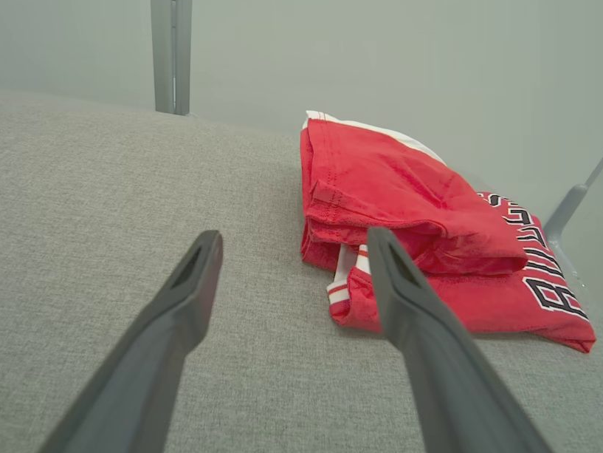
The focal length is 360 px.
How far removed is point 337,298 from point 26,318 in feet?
0.59

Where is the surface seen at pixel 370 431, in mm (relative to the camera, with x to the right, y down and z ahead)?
(36, 106, 193)

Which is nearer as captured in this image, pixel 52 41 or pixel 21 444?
pixel 21 444

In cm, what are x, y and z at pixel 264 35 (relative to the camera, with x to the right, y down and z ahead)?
(-7.0, -37.3, 69.0)

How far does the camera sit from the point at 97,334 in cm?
19.5

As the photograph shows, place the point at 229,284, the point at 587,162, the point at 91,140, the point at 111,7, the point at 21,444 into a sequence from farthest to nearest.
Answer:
the point at 587,162 → the point at 111,7 → the point at 91,140 → the point at 229,284 → the point at 21,444

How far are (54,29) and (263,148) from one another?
582 millimetres

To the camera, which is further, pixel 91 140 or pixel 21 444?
pixel 91 140

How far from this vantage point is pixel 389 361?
0.22 metres

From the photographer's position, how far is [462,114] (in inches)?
31.17

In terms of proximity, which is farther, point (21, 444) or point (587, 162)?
point (587, 162)

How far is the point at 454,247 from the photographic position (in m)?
0.23

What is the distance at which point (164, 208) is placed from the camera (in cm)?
28.3

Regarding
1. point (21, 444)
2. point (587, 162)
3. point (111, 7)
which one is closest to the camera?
point (21, 444)

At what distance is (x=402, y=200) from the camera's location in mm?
255

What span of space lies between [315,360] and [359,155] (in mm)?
152

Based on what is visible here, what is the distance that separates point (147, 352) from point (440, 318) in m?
0.06

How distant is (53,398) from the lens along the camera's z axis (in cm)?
16.9

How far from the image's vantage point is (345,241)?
0.24 m

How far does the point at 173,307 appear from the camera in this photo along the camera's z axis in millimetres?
78

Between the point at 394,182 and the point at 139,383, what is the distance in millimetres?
238

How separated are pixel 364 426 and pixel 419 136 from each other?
2.415 feet

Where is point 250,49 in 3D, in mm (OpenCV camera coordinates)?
(-100, -351, 705)
